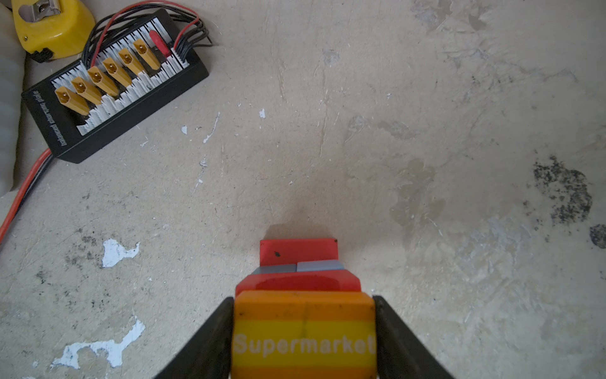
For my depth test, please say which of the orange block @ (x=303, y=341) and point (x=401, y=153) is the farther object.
point (x=401, y=153)
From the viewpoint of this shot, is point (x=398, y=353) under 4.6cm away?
no
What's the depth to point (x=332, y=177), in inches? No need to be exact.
approximately 7in
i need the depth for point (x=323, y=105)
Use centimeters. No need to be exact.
approximately 20cm
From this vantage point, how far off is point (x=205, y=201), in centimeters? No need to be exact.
approximately 18cm
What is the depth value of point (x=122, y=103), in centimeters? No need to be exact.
approximately 18cm
